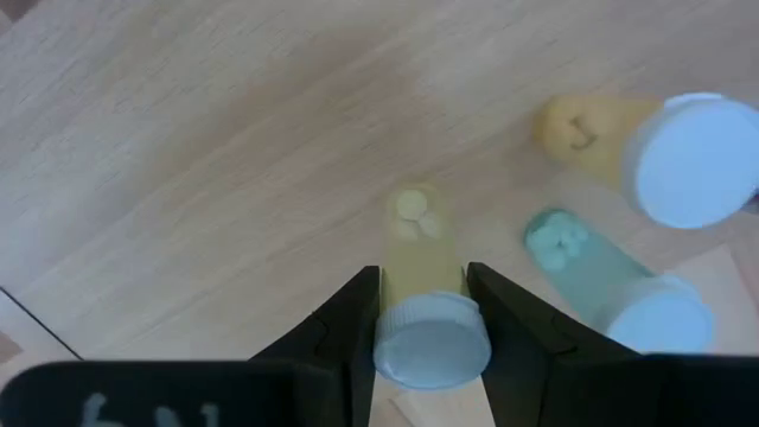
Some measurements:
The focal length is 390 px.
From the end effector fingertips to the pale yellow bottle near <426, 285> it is 0.021 meters.
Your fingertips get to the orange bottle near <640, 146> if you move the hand 0.042 meters to the right, 0.041 meters up and 0.017 meters back.
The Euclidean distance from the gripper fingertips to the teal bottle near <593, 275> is 0.051 meters.
